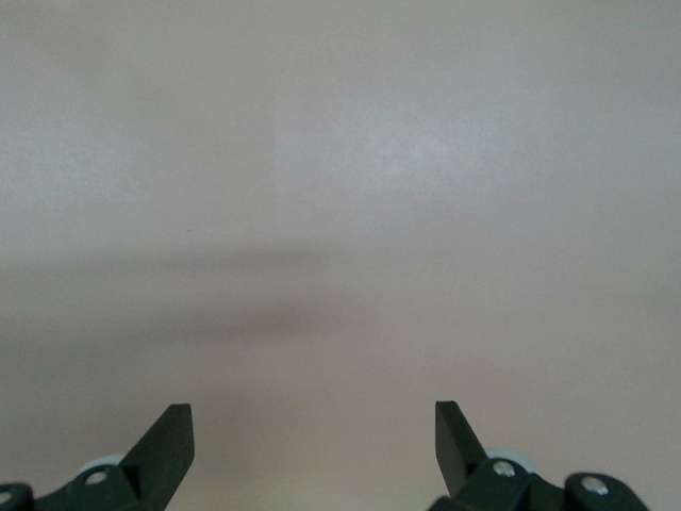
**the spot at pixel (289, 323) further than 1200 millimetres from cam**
nope

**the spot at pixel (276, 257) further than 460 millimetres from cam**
yep

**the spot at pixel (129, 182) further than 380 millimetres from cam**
yep

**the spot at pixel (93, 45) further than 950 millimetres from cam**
nope

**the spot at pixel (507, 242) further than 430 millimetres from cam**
yep

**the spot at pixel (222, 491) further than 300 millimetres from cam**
yep

